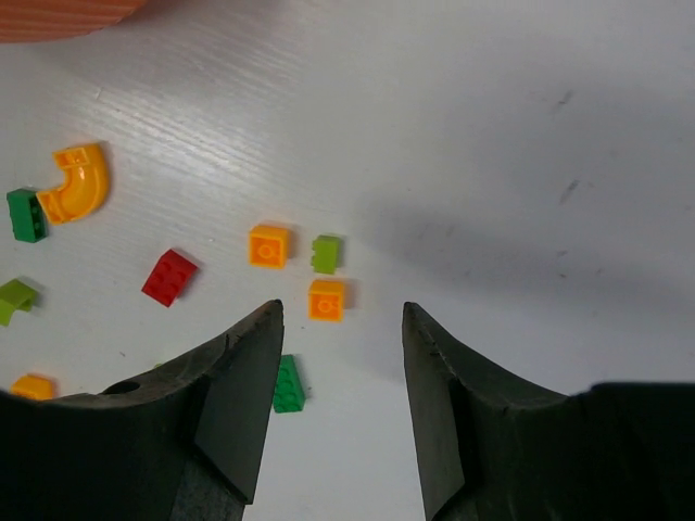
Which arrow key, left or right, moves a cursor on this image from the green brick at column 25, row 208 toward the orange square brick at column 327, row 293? right
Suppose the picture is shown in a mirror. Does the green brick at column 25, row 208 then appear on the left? no
